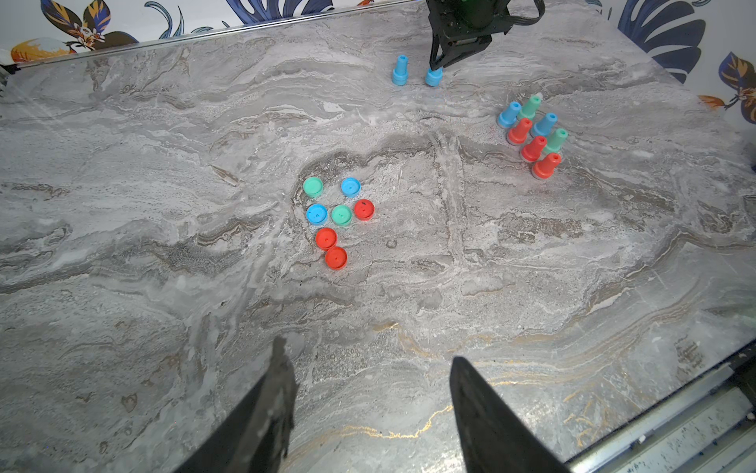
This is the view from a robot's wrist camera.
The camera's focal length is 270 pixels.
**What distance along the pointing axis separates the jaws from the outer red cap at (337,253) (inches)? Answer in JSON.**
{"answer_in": 8.2}

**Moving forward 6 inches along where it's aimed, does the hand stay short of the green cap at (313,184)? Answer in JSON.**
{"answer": true}

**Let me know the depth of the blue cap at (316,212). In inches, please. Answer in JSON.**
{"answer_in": 13.4}

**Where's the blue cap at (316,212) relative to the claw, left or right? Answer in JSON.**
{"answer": "left"}

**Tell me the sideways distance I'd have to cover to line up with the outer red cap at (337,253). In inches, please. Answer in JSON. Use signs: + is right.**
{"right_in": -1.7}

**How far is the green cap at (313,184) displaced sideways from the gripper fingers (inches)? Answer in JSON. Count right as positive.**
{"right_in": -3.1}

